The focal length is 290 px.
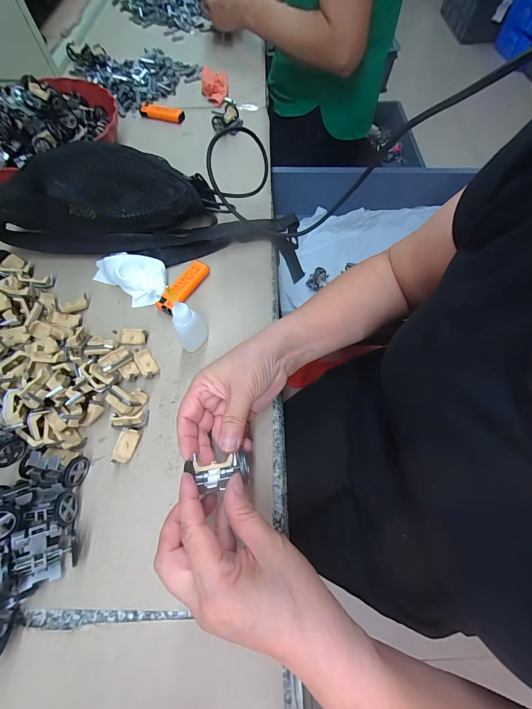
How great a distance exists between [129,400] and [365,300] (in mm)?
271

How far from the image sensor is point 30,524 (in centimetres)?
24.8

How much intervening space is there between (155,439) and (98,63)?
0.792 meters

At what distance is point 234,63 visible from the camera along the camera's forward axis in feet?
2.343

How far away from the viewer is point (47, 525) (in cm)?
24.3

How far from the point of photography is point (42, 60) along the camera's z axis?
0.583 metres

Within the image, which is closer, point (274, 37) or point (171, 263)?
point (171, 263)

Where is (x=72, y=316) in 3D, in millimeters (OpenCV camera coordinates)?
(-233, -45, 350)

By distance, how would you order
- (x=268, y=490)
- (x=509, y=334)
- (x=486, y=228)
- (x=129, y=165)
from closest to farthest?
(x=509, y=334) → (x=486, y=228) → (x=268, y=490) → (x=129, y=165)

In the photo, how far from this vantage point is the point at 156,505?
270 mm

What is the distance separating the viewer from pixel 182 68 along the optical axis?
61.7 cm

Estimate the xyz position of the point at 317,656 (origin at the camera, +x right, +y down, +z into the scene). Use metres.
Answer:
(0.028, 0.165, 0.159)

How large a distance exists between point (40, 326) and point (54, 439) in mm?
126

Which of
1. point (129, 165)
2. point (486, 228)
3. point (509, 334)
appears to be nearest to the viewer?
point (509, 334)

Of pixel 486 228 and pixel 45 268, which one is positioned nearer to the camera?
pixel 486 228

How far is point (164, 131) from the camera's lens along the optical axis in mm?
528

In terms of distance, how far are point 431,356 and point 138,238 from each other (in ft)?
1.206

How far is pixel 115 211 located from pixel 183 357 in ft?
0.665

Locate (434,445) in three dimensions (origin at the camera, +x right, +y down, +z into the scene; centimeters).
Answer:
(11.6, 6.3, 20.0)

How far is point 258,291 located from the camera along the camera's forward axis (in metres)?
0.374

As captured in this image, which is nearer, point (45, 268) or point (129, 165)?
point (129, 165)

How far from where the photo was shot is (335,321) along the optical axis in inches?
12.32

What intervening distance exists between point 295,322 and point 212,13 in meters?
0.804
